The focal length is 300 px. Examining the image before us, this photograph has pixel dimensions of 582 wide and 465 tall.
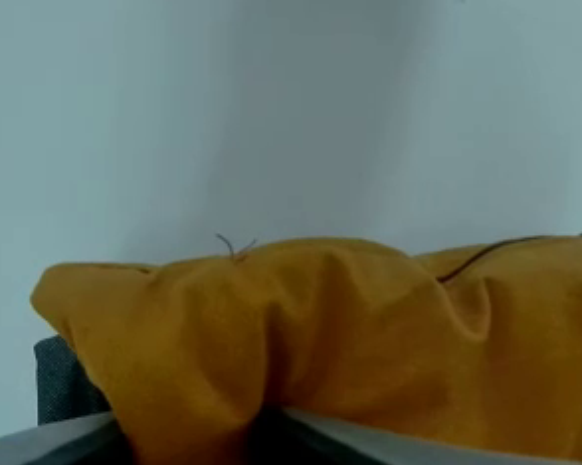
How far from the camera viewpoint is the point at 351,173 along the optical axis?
0.795 ft

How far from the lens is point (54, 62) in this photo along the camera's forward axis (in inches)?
5.93

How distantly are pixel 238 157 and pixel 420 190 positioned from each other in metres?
0.160

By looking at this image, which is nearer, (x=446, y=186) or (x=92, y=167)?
(x=92, y=167)

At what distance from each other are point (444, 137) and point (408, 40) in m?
0.085

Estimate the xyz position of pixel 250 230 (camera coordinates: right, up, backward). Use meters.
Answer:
(-0.030, 0.002, -0.227)

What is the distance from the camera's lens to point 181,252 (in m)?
0.214

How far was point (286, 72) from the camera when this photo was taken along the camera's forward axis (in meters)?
0.208

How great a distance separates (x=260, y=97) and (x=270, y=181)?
6.0 centimetres

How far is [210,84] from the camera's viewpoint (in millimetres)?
193

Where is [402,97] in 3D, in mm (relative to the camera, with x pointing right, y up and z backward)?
(93, 108, -242)

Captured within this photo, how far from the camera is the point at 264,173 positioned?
0.220m

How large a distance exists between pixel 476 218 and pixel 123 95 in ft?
1.078

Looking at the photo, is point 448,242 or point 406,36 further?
point 448,242

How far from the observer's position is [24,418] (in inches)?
7.69

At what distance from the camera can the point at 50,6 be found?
0.457ft

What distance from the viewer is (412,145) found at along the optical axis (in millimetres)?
254

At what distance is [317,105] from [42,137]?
7.83 inches

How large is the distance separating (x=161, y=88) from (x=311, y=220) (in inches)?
5.78

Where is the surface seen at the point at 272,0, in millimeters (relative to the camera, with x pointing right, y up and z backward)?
(-4, 165, -192)
